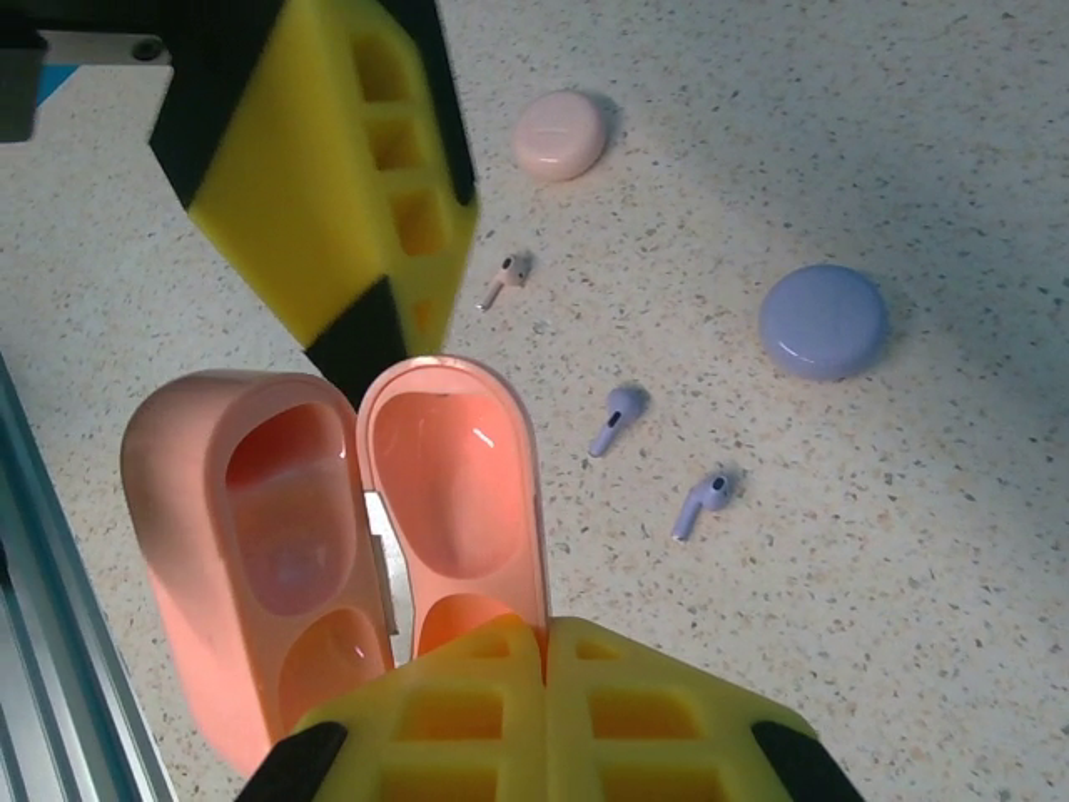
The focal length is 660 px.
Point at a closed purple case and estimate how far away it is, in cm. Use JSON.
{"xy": [824, 321], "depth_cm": 26.2}
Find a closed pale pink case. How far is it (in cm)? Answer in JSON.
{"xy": [560, 134], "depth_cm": 32.9}
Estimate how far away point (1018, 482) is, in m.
0.243
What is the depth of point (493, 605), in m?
0.085
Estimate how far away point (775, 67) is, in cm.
32.4
